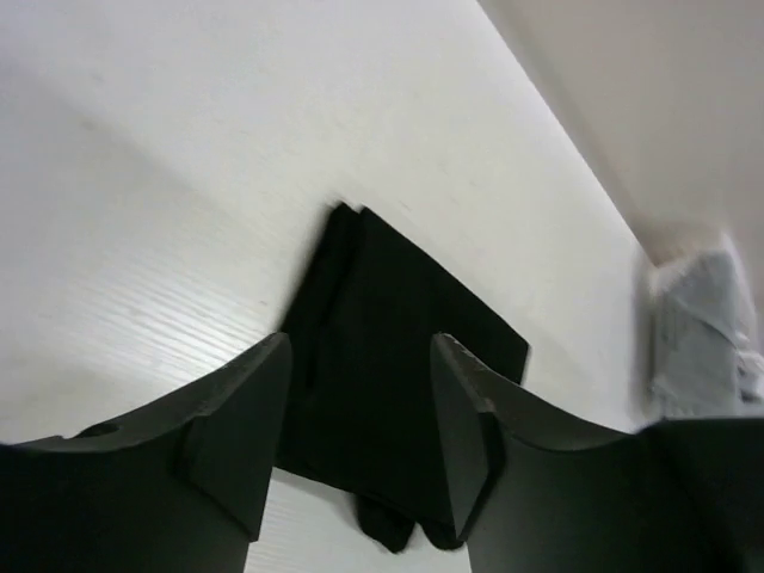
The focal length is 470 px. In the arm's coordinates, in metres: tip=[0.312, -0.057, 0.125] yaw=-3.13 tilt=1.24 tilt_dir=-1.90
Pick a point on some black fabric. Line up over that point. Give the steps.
Black fabric: at (373, 301)
Where the gripper would land: (202, 364)
Error right in the image ≈ 0.108 m
Error up in the image ≈ 0.046 m
Image right, in the arm's axes = (cos(yaw), sin(yaw)) = (cos(-3.13), sin(-3.13)) = (-1.000, -0.012)
Image up, in the arm's axes = (-sin(yaw), cos(yaw)) = (0.012, -1.000)
Move = error right × image right + error up × image up = 0.108 × (-1.000, -0.012) + 0.046 × (0.012, -1.000) = (-0.107, -0.047) m
Target = tip + move = (0.312, -0.057) + (-0.107, -0.047) = (0.205, -0.104) m
Length of the move = √((-0.107)² + (-0.047)²) = 0.117 m
Lined up before the move (within 0.02 m)? 0.117 ≥ 0.02, so no
